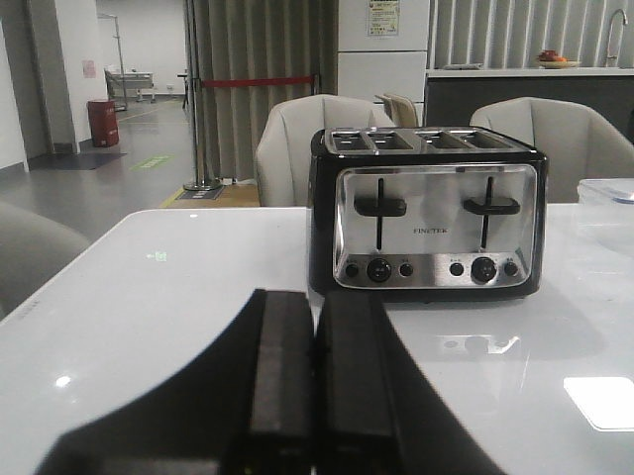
check: width of the toaster at (426, 213) < 12 centimetres? Return a boolean.
false
depth from camera for the toaster at (426, 213)
roughly 52.2 centimetres
